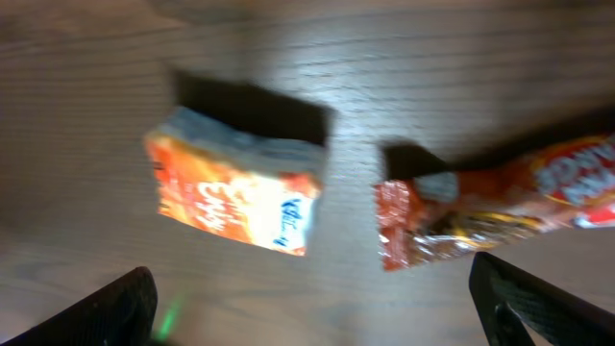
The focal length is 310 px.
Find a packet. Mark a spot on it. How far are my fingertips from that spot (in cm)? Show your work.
Where the fingertips would meet: pixel (303, 286), depth: about 9.5 cm
Packet: pixel (240, 178), depth: about 11.6 cm
Ahead = object depth - fingertip depth = 11.6 - 9.5 = 2.1 cm
Right of the fingertips: about -2.3 cm
Down from the fingertips: about -3.2 cm
Distance = sqrt(ahead^2 + right^2 + down^2) = sqrt(2.1^2 + (-2.3)^2 + (-3.2)^2) = 4.5 cm
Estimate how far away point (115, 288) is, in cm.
7.8
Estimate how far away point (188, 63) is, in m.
0.120
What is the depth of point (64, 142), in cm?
16.5
